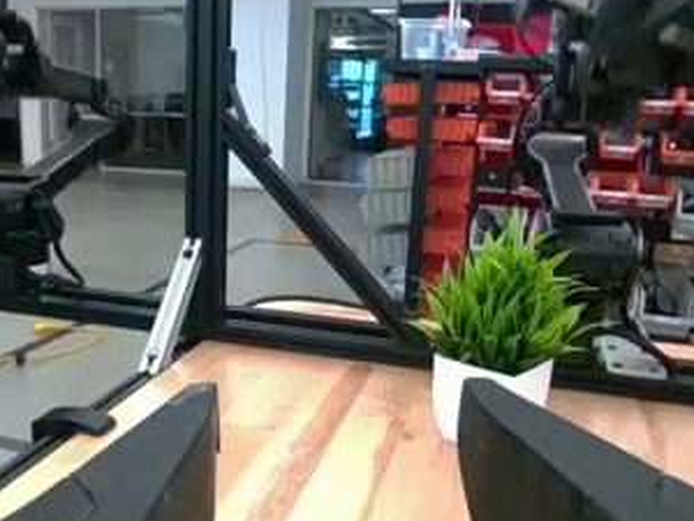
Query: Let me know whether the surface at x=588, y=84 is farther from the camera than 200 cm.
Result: no
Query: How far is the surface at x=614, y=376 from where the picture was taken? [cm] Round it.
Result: I'd say 70 cm.
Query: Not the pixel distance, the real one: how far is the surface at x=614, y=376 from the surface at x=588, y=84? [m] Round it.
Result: Just about 0.26 m.
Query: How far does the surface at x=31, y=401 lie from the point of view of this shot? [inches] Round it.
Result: It's about 106 in away.
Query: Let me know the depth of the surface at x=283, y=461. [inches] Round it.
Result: Roughly 21 in from the viewpoint.
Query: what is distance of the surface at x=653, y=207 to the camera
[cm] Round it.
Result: That's 218 cm.
